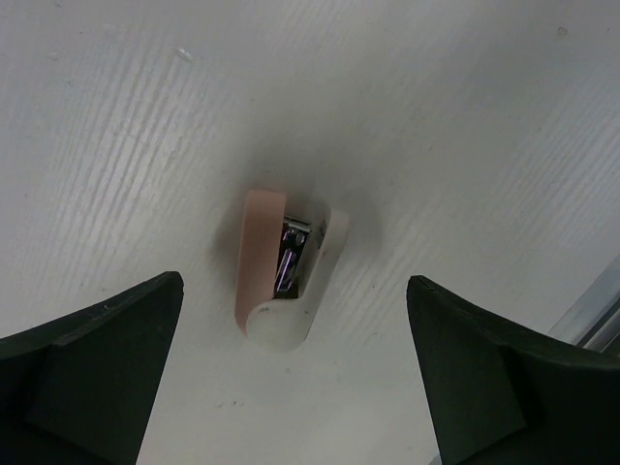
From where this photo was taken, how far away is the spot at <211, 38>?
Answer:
Approximately 14.3 centimetres.
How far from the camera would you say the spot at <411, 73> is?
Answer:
Approximately 15.0 centimetres.
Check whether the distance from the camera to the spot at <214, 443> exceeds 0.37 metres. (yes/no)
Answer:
No.
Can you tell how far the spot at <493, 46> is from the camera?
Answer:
Approximately 14.7 centimetres.
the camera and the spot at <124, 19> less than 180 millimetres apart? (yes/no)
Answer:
Yes.
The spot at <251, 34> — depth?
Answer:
Approximately 14.3 centimetres.
